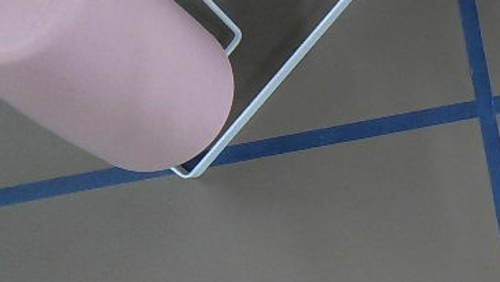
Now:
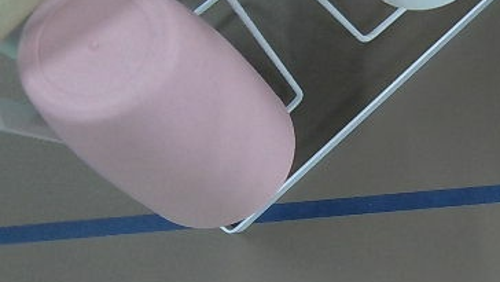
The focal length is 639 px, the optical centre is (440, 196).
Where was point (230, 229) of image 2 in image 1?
[184, 173]
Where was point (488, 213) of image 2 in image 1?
[438, 134]
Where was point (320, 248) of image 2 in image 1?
[278, 184]
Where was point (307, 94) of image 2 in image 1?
[245, 34]
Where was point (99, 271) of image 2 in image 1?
[65, 229]
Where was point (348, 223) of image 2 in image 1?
[302, 157]
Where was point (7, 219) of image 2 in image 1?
out of view
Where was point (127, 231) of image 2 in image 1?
[86, 187]
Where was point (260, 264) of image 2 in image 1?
[221, 206]
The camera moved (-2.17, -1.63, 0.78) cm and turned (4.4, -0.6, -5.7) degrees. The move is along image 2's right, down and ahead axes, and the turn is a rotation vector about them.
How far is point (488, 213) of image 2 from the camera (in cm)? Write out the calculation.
Match in image 1: (438, 134)
Lens distortion: small
With the camera's turn undone = (438, 134) rotated by (-4.4, 0.6, 5.7) degrees = (448, 184)
Parallax in x = 448 - 488 = -40 px
Pixels from centre = 448 - 440 = 8 px
Depth = (focal length × move right - pixels from centre × move ahead) / parallax = (639 × (-2.17) - 8 × 0.78) / (-40) = (-1386.63 - 6.24) / (-40) = -1392.87 / (-40) = 34.8 cm
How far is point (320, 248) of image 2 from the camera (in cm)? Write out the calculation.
Match in image 1: (278, 184)
Lens distortion: small
With the camera's turn undone = (278, 184) rotated by (-4.4, 0.6, 5.7) degrees = (285, 217)
Parallax in x = 285 - 320 = -35 px
Pixels from centre = 285 - 440 = -155 px
Depth = (focal length × move right - pixels from centre × move ahead) / parallax = (639 × (-2.17) - (-155) × 0.78) / (-35) = (-1386.63 - (-120.9)) / (-35) = -1265.73 / (-35) = 36.2 cm
